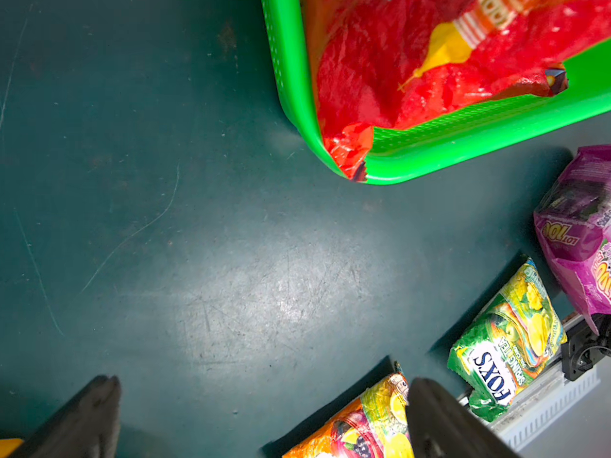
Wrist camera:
Operator: Report the distance the basket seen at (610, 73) lies ahead of the fingertips along the gripper's heading.
Robot: 0.253 meters
Operator: Does pointing the jaws straight at the basket require an upward or a downward shift in the gripper camera image?
Robot: Up
Operator: Does the hand's line of travel pass the red bag seen at (442, 17) at a distance of 0.05 meters or less?
Robot: No
Operator: right shift needed to reach the purple bag seen at (604, 213)?
Robot: Yes
Operator: Where's the basket relative to the claw, left or right?
Robot: Right
Operator: From the camera, how far is the purple bag seen at (604, 213)?
Robot: 0.348 meters
Operator: Distance the end effector must still advance to come level with the red bag seen at (442, 17)?
Robot: 0.084 meters
